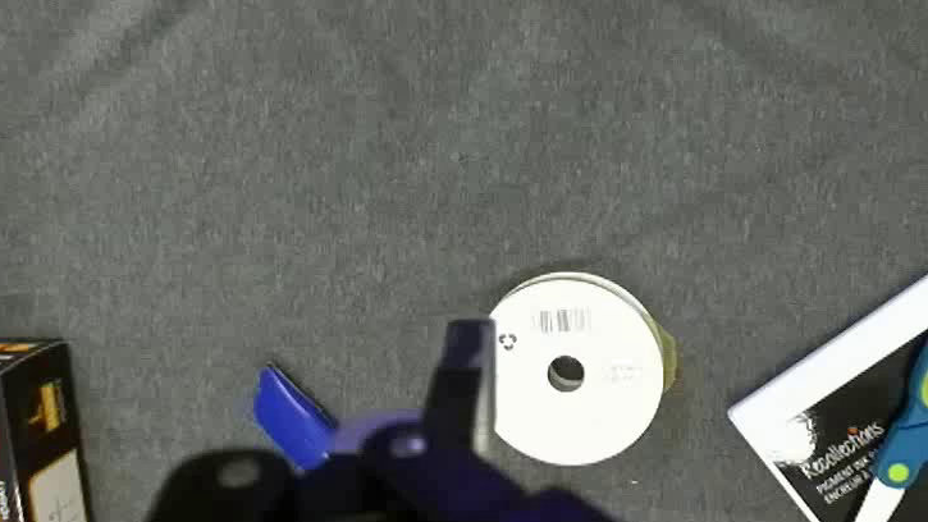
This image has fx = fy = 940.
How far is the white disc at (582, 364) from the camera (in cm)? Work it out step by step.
True size ≈ 10.4 cm
Opposite edges: (582, 272), (584, 464)
Size in pixels = √((584 − 582)² + (464 − 272)²) = 192 px
Distance from the camera = focal length × true size / size in pixels = 940 × 10.4 / 192 = 50.9 cm
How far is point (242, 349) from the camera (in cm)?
51.8
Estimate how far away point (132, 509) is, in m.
0.545
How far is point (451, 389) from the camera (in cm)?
13.1
